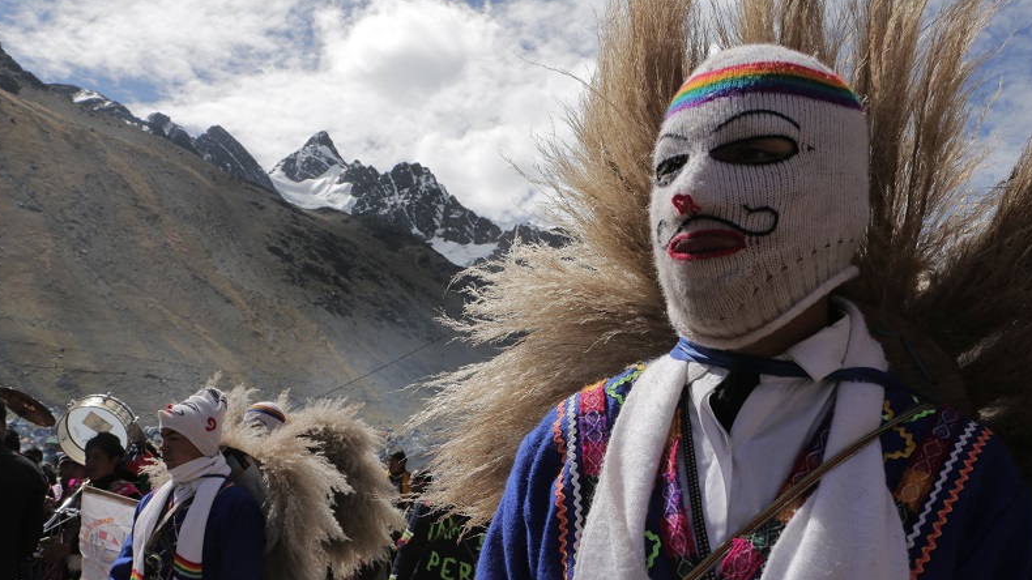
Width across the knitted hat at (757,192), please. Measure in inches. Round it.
Around 8 in
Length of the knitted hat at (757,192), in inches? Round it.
Around 12 in
